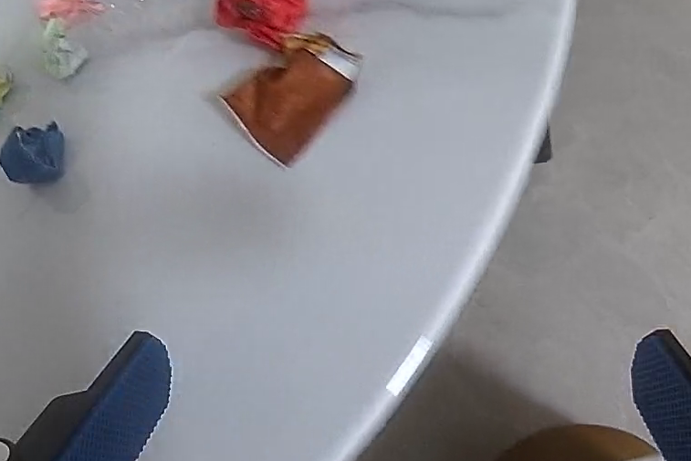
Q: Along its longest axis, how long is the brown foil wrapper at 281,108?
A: 6.4 cm, roughly.
